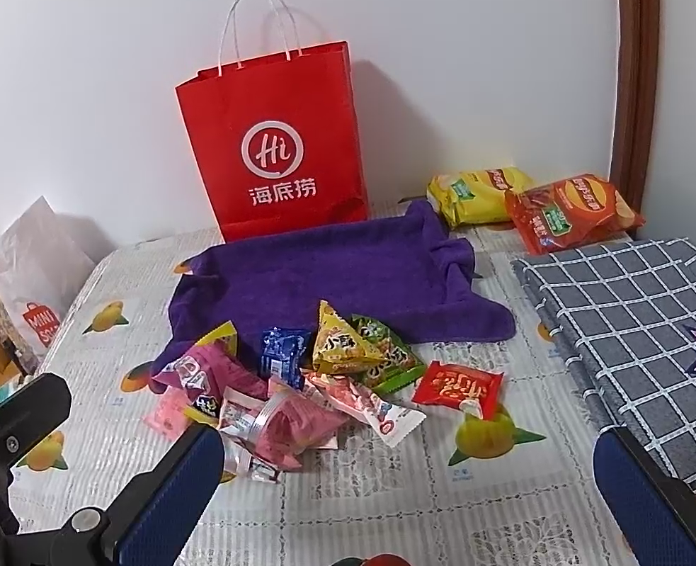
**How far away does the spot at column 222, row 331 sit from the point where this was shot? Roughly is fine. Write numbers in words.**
forty-three centimetres

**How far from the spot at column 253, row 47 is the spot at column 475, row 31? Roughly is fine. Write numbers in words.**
thirty-four centimetres

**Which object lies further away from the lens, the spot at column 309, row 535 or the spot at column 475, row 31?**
the spot at column 475, row 31

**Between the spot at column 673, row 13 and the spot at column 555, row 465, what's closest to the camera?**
the spot at column 555, row 465

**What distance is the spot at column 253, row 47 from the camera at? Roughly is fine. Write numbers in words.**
fifty-nine centimetres

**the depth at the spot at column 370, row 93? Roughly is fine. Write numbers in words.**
sixty-three centimetres

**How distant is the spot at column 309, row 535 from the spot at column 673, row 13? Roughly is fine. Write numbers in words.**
eighty-two centimetres

